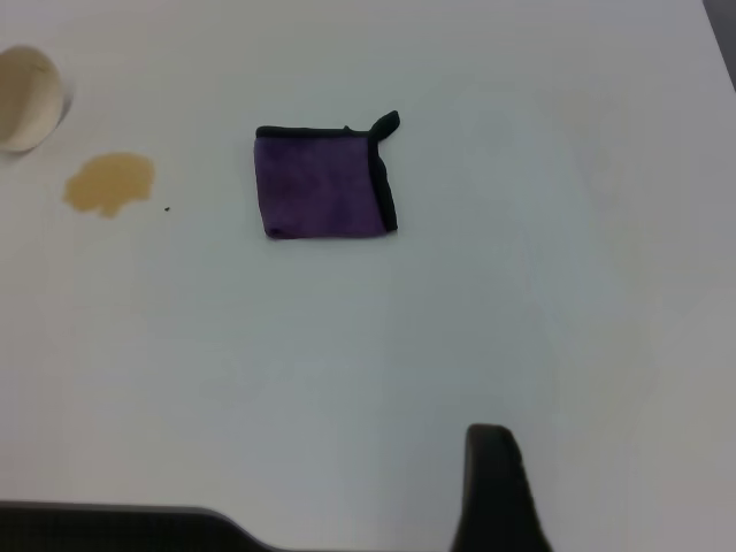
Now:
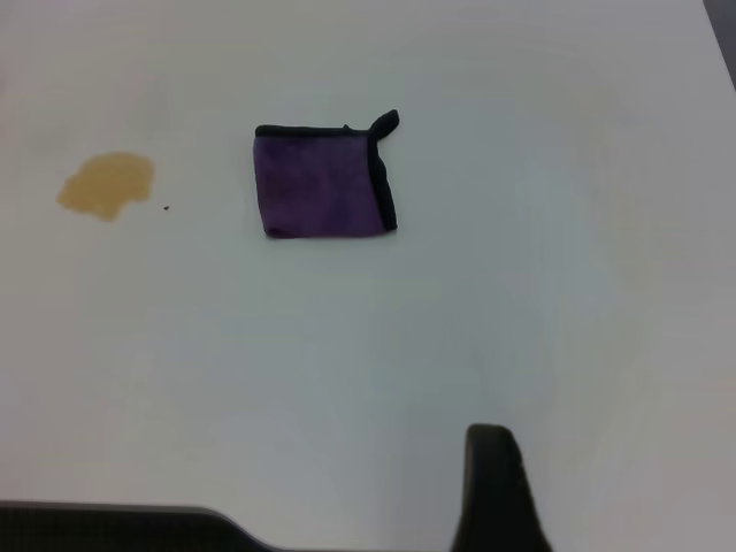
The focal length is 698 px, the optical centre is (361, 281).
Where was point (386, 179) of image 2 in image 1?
[387, 180]
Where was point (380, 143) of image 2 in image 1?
[380, 144]
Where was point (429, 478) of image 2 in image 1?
[429, 479]
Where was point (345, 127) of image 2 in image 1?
[346, 128]
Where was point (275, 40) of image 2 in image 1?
[276, 41]
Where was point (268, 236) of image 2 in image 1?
[269, 236]
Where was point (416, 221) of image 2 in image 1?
[417, 222]
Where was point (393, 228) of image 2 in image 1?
[394, 228]
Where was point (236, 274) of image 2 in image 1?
[236, 274]
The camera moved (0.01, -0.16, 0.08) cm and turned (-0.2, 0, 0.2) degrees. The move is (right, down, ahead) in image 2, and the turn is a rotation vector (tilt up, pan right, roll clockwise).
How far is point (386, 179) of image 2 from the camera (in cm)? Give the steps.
In image 1: (387, 180)
Lens distortion: small
With the camera's turn undone = (387, 180) rotated by (0.2, 0, -0.2) degrees = (387, 177)
Shift in y = 177 - 179 = -2 px, too small to triangulate
Depth ~ 61.2 cm
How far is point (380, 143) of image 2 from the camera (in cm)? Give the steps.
In image 1: (380, 144)
Lens distortion: small
With the camera's turn undone = (380, 144) rotated by (0.2, 0, -0.2) degrees = (380, 141)
Shift in y = 141 - 143 = -2 px, too small to triangulate
Depth ~ 63.6 cm
